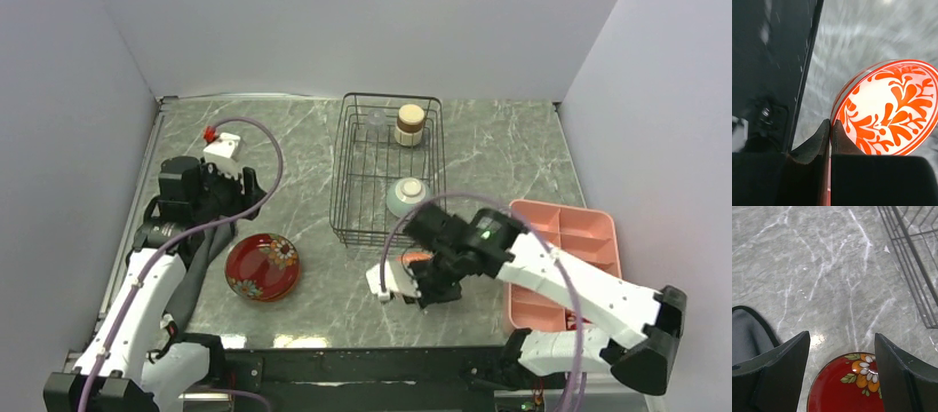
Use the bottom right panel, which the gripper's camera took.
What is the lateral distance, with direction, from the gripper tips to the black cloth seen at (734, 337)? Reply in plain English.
It comes to 19.2 centimeters left.
